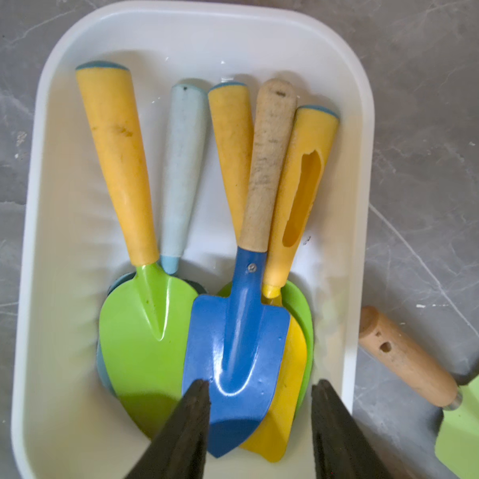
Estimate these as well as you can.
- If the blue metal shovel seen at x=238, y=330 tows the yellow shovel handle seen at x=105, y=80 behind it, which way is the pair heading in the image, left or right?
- Right.
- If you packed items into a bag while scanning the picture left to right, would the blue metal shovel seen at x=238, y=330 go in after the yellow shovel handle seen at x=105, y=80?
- Yes.
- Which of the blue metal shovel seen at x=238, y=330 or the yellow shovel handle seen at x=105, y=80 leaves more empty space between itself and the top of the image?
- The blue metal shovel.
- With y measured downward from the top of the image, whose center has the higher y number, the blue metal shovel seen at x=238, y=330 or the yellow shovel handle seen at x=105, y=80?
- The blue metal shovel.
